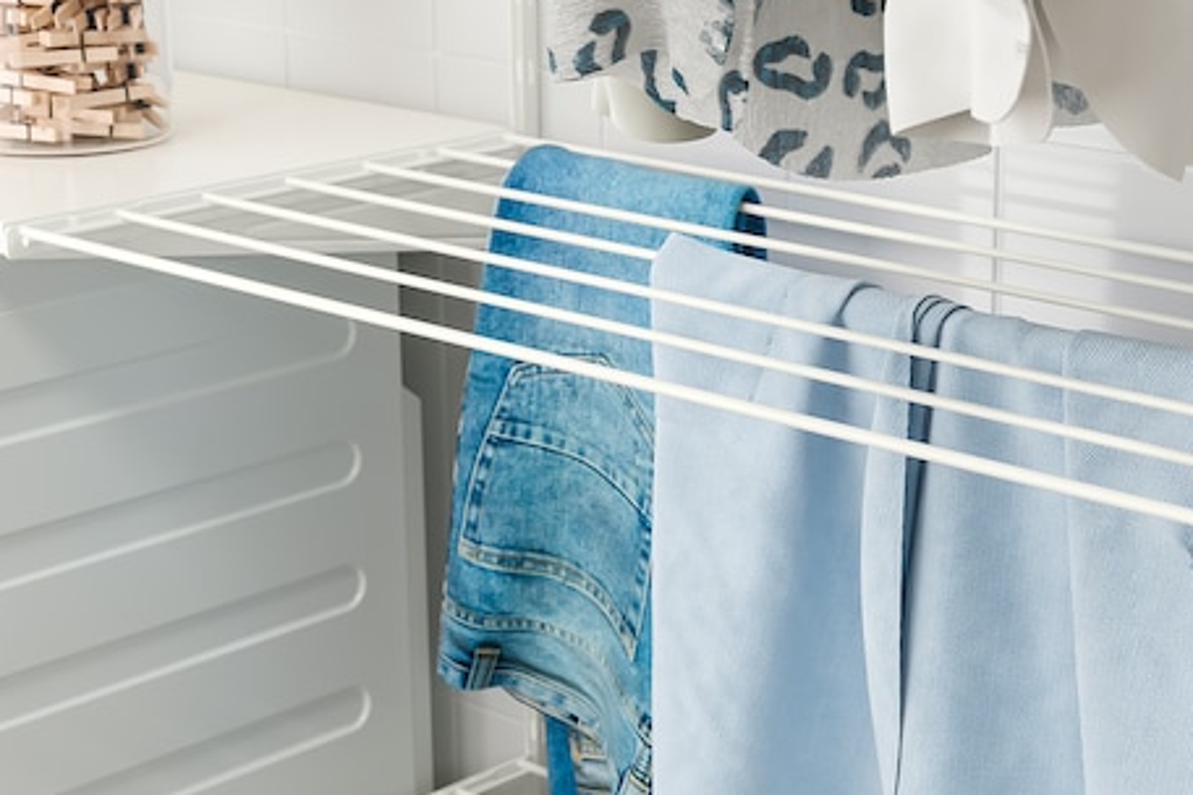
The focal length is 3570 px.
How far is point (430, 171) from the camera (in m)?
1.952
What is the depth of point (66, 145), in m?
1.951
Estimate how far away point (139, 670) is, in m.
1.965
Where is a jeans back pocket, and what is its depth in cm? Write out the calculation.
Pixel: (561, 513)
Edge pixels: (561, 372), (561, 639)
Span in the image = 639 - 372 = 267 px
Actual span ≈ 14.0 cm
Depth = focal length × actual span / span in the image = 3570 × 14.0 / 267 = 187.2 cm
